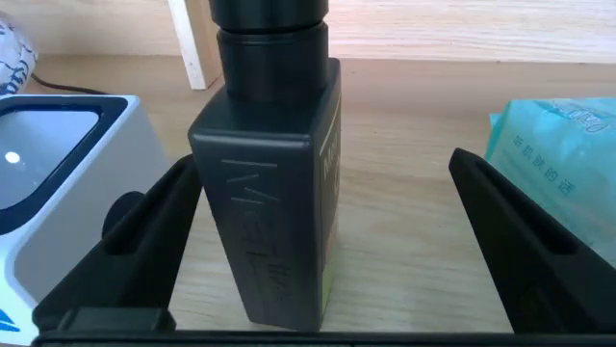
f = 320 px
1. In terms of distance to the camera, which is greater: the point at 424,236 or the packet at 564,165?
The point at 424,236.
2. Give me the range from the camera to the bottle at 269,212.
95 millimetres.
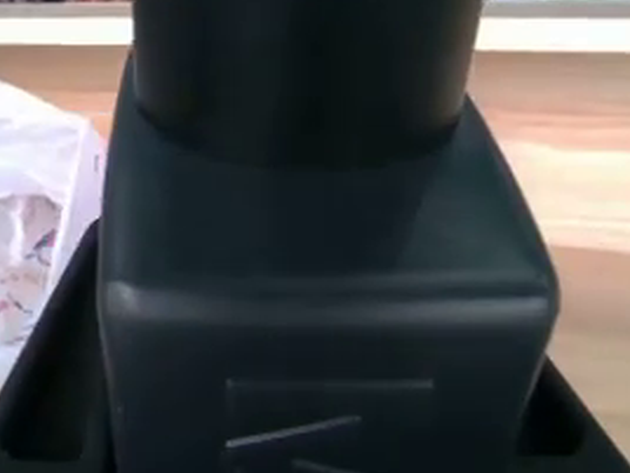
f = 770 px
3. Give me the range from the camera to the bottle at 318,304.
61 millimetres.
